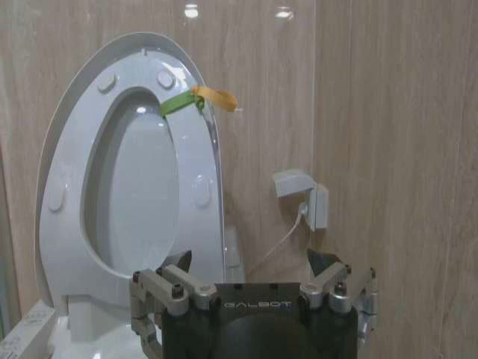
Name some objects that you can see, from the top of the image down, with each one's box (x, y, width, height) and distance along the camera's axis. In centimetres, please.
1. white toilet: [35, 33, 208, 326]; 56.4 cm
2. green and orange ribbon: [160, 86, 78, 31]; 49.8 cm
3. white electrical outlet box: [273, 169, 56, 62]; 72.4 cm

